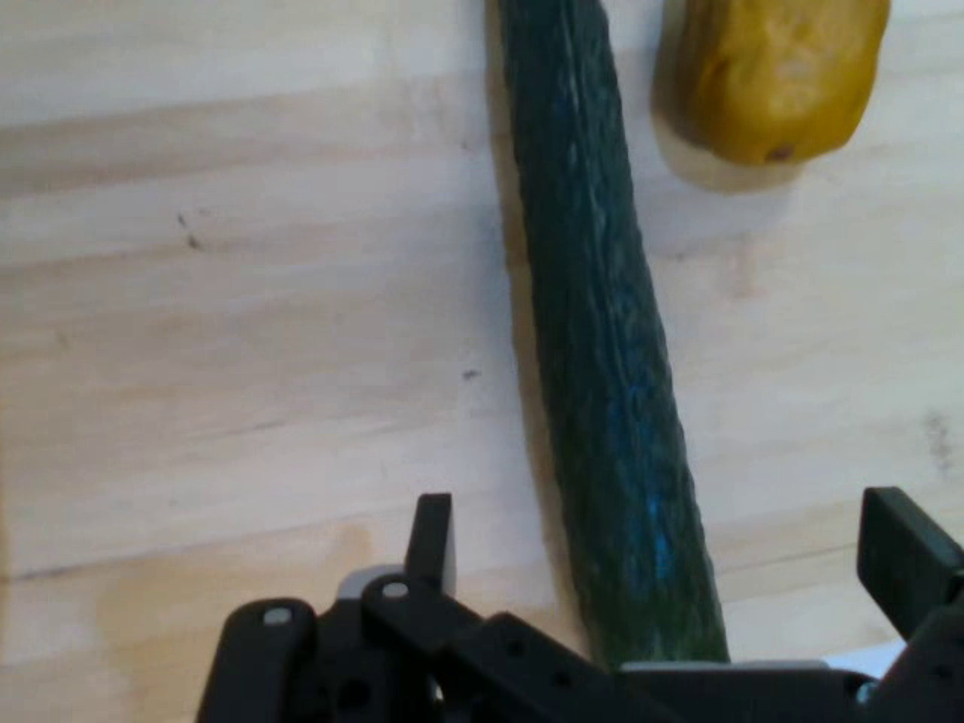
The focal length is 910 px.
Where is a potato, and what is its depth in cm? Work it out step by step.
Position in the image: (776, 77)
Opposite edges: (680, 82), (874, 82)
Size in the image = 874 − 680 = 194 px
True size ≈ 5.8 cm
Depth = focal length × true size ÷ size in the image = 910 × 5.8 ÷ 194 = 27.2 cm
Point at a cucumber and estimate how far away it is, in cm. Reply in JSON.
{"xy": [604, 347], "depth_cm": 25.7}
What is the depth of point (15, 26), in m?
0.303
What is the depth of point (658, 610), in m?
0.240
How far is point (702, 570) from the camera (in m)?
0.247
